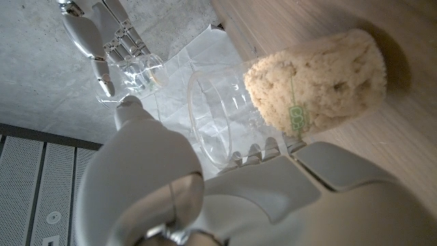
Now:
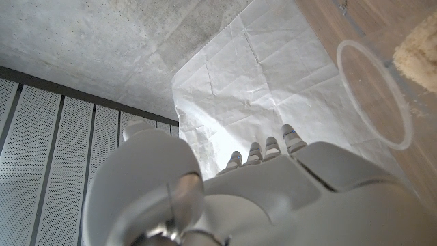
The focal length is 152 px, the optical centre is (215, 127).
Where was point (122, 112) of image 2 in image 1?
[49, 143]
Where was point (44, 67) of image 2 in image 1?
out of view
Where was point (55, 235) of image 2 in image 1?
out of view
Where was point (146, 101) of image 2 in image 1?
[85, 129]
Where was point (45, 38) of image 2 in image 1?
out of view
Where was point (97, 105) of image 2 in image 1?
[9, 136]
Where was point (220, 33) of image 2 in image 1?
[169, 61]
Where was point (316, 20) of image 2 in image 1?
[245, 58]
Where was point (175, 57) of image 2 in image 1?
hidden
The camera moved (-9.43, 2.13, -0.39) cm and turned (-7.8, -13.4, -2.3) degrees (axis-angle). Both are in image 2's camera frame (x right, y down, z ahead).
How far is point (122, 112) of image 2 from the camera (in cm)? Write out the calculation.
In image 1: (49, 143)
Lens distortion: small
Corrected for the turn = (49, 143) rotated by (7.8, 13.4, 2.3) degrees = (112, 116)
Parallax in x = 112 - 122 = -10 px
Pixels from centre = 112 - 215 = -103 px
Depth = (focal length * move right - pixels from centre * move ahead) / parallax = (152 * (-9.43) - (-103) * (-0.39)) / (-10) = (-1433.36 - 40.17) / (-10) = -1473.53 / (-10) = 147.4 cm
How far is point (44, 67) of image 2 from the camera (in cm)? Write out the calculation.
In image 1: out of view, so can't triangulate
Depth by eye ≈ 102.0 cm
